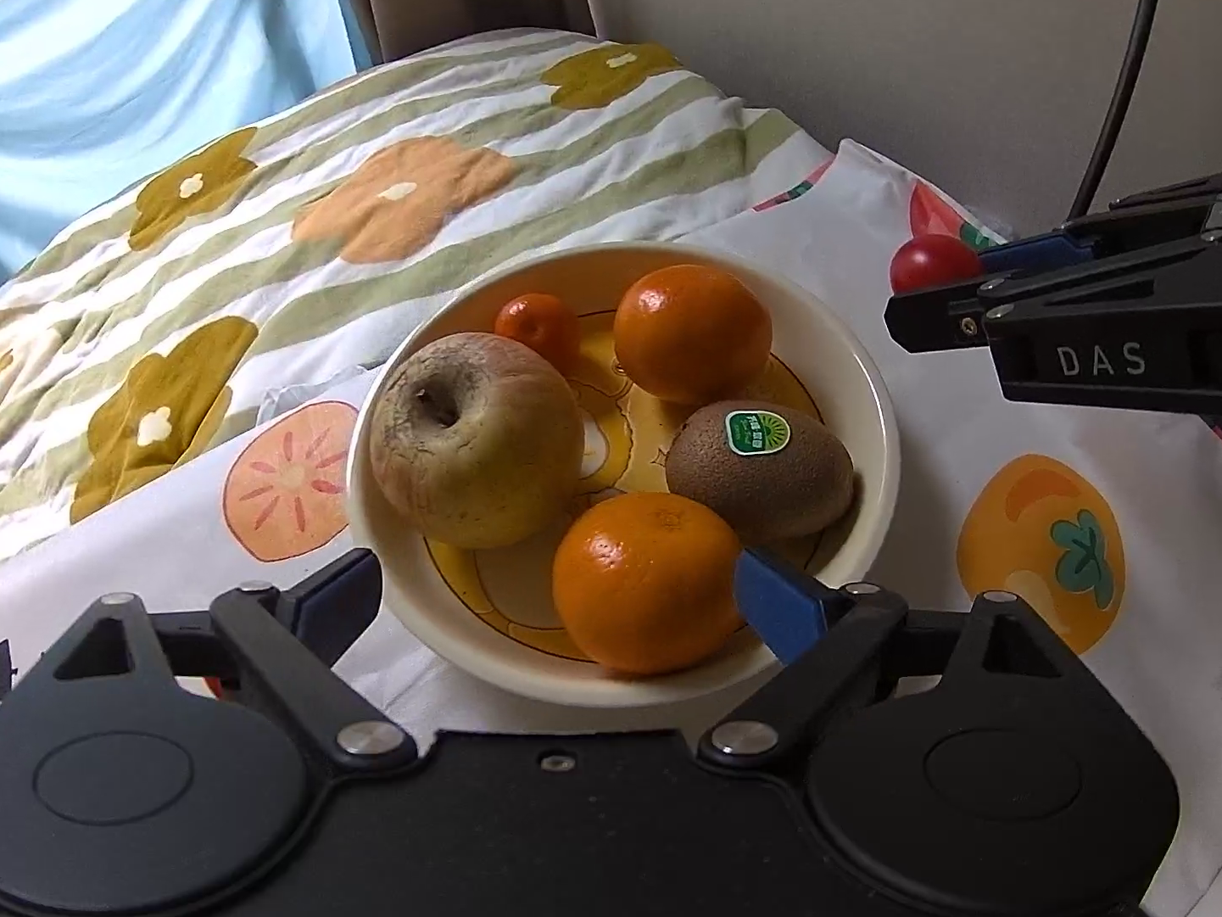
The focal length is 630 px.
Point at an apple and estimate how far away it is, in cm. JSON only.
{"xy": [474, 439], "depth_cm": 19.0}
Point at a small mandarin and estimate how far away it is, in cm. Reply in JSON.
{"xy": [538, 325], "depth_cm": 26.1}
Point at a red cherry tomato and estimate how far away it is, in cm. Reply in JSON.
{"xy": [933, 260], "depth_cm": 15.9}
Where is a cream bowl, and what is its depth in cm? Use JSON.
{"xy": [878, 437], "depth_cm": 20.4}
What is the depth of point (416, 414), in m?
0.20
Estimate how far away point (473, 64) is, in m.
1.00
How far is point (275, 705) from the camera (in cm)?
7.0
